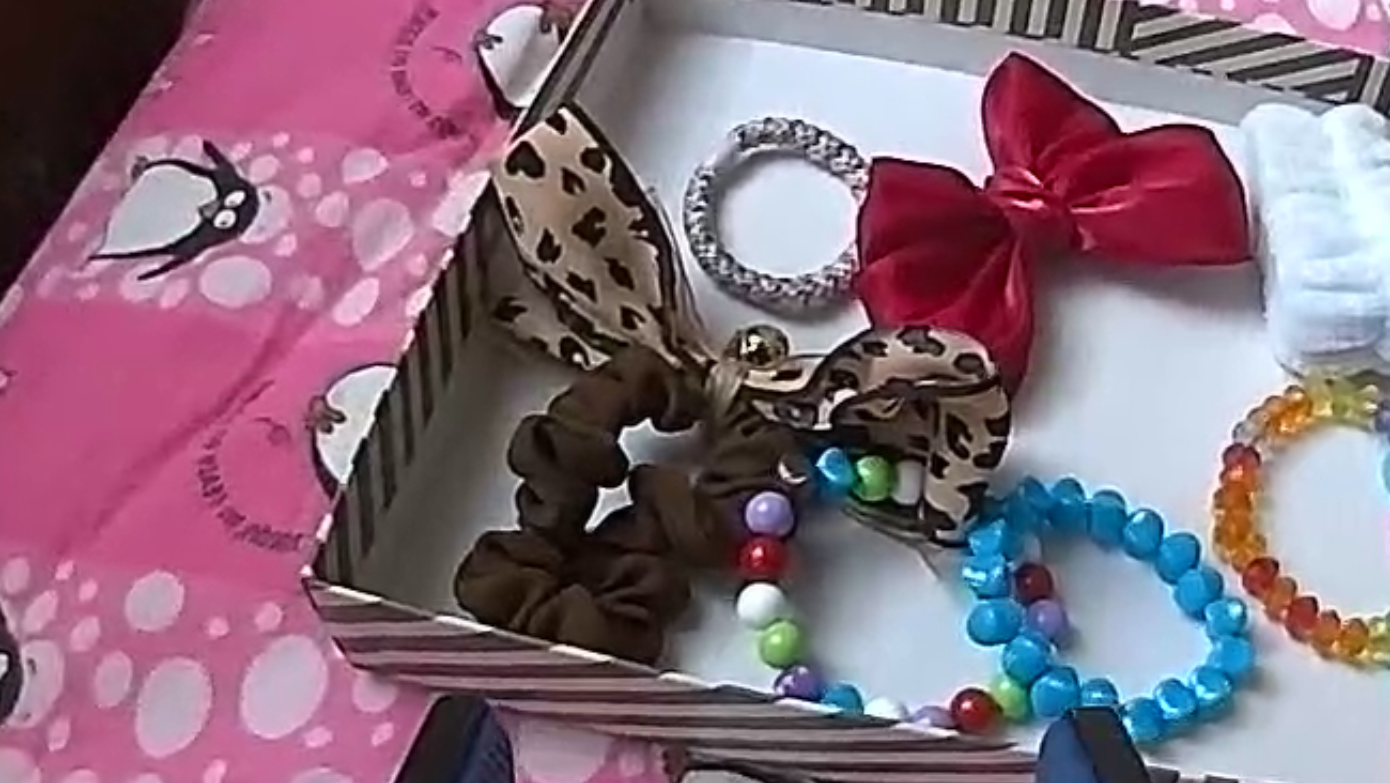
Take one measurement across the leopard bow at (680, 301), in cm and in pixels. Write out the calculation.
Physical size ≈ 12.5 cm
Endpoints: (495, 192), (987, 482)
Size in pixels = √((987 − 495)² + (482 − 192)²) = 571 px
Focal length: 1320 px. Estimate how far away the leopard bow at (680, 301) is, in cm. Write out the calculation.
Distance = focal length × physical size ÷ size in pixels = 1320 × 12.5 ÷ 571 = 28.9 cm
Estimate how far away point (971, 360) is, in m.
0.257
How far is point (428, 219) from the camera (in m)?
0.343
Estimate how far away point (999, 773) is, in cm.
22.8
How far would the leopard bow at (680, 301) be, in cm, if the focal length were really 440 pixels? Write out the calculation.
Distance = focal length × physical size ÷ size in pixels = 440 × 12.5 ÷ 571 = 9.6 cm
